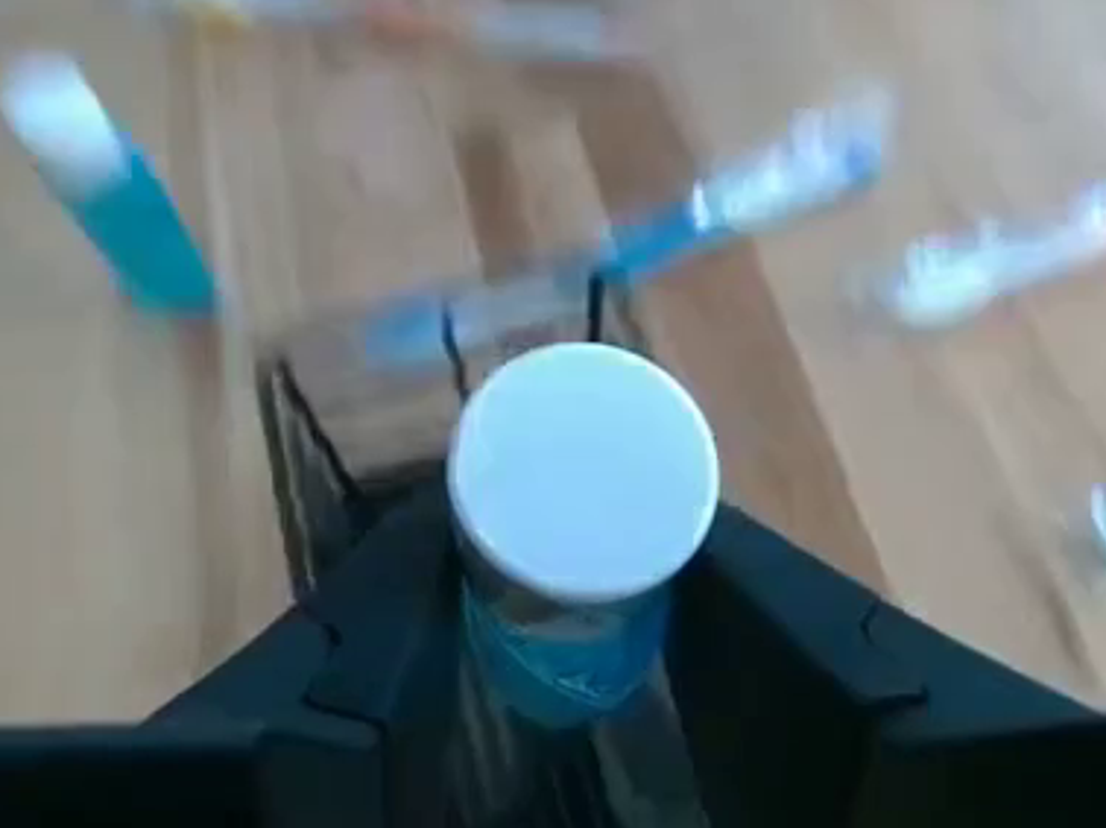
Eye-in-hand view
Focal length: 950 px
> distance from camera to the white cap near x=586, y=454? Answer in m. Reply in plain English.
Roughly 0.078 m from the viewpoint.
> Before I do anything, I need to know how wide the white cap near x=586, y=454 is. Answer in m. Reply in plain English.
About 0.022 m.
